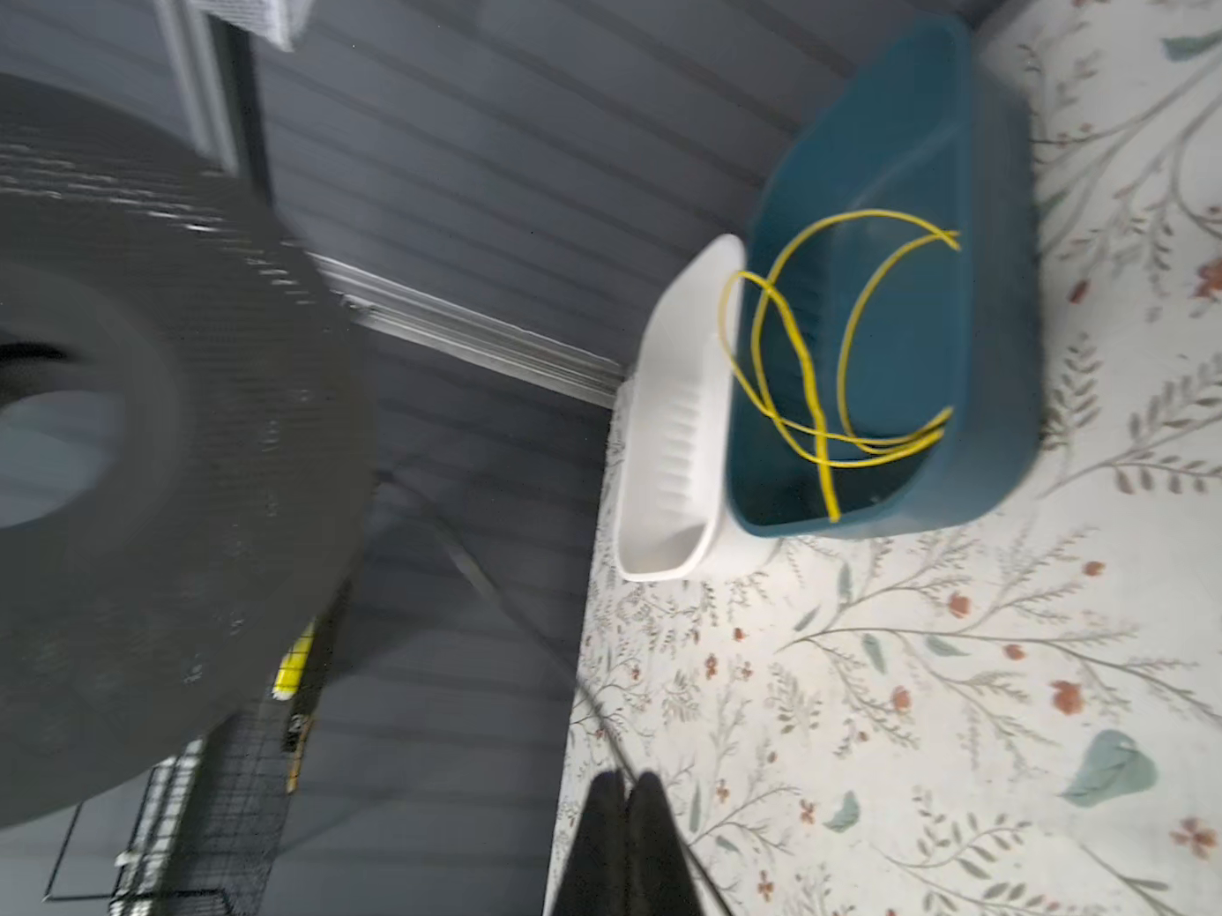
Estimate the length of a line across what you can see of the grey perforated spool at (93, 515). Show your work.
Real size ≈ 18.6 cm
Edges: (93, 103), (93, 793)
Size in the image = 793 − 103 = 690 px
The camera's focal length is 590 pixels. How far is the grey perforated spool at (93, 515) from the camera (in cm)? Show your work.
Distance from the camera = focal length × real size ÷ size in the image = 590 × 18.6 ÷ 690 = 15.9 cm
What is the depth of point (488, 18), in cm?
41.6
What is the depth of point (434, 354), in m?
0.767
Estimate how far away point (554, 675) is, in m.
0.739
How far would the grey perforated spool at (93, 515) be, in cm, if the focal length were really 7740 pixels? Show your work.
Distance from the camera = focal length × real size ÷ size in the image = 7740 × 18.6 ÷ 690 = 208.6 cm
